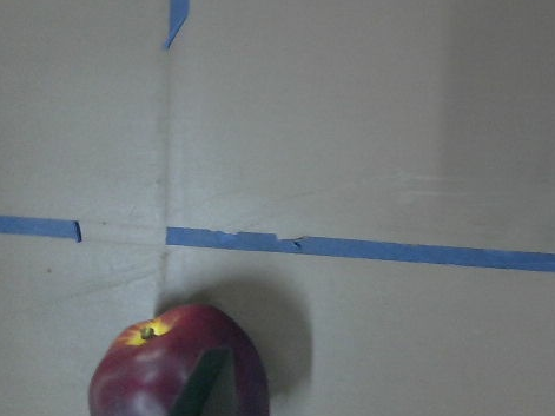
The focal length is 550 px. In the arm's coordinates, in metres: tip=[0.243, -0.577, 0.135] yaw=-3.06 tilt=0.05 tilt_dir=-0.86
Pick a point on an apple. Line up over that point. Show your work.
Apple: pixel (147, 364)
Where the gripper would land: (388, 255)
Offset right in the picture ≈ -0.109 m
Offset up in the picture ≈ -0.037 m
Picture right, in the arm's axes = (cos(yaw), sin(yaw)) = (cos(-3.06), sin(-3.06)) = (-0.997, -0.082)
Picture up, in the arm's axes = (-sin(yaw), cos(yaw)) = (0.082, -0.997)
Move = offset right × picture right + offset up × picture up = -0.109 × (-0.997, -0.082) + (-0.037) × (0.082, -0.997) = (0.106, 0.046) m
Goal = tip + move = (0.243, -0.577) + (0.106, 0.046) = (0.349, -0.531) m
Distance to move = √(0.106² + 0.046²) = 0.116 m
Lined up already (within 0.02 m)? 0.116 ≥ 0.02, so no
